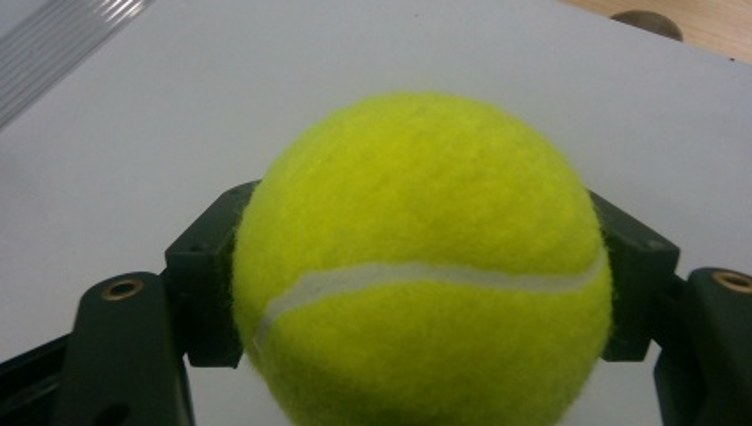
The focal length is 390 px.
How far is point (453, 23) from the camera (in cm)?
25.6
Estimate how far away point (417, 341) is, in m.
0.056
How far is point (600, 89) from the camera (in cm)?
21.6
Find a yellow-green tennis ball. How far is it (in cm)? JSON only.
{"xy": [421, 281], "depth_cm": 5.6}
